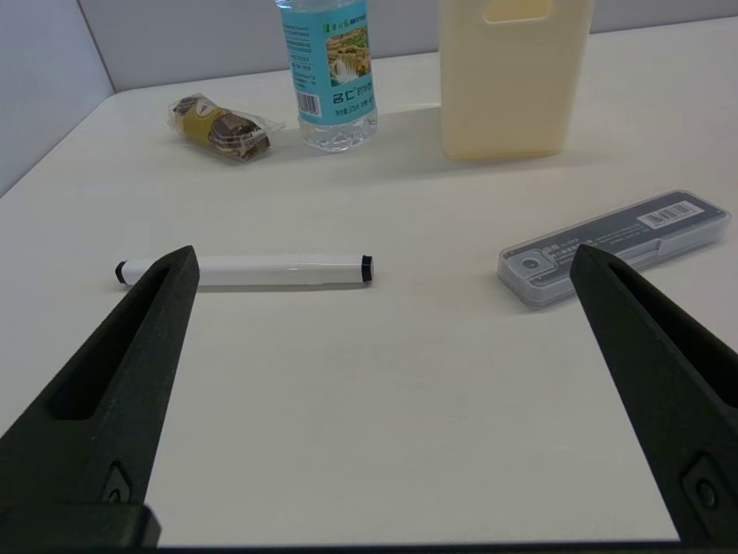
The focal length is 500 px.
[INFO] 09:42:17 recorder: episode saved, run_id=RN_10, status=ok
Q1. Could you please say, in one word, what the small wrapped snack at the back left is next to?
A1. Bottle

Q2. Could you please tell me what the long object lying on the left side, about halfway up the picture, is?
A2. It is a white marker with black ends.

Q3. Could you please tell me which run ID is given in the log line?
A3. The run ID is RN_10.

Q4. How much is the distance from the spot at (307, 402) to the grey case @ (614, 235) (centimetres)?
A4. approx. 18.1 cm

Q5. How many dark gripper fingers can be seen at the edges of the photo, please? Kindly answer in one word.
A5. Two

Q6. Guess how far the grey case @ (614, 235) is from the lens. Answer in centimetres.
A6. approx. 26.5 cm

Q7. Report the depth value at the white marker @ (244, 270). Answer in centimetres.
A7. approx. 28.0 cm

